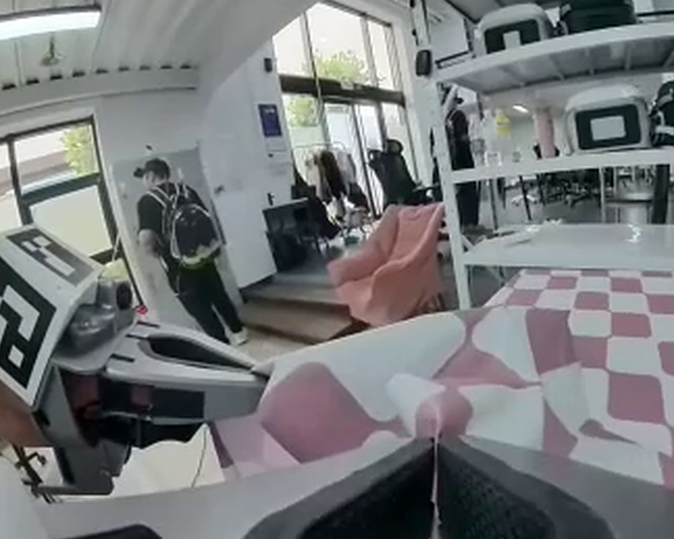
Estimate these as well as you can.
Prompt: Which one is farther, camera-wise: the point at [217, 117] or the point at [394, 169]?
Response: The point at [217, 117]

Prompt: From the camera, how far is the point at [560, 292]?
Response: 0.52 meters

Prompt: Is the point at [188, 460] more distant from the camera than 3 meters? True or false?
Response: False

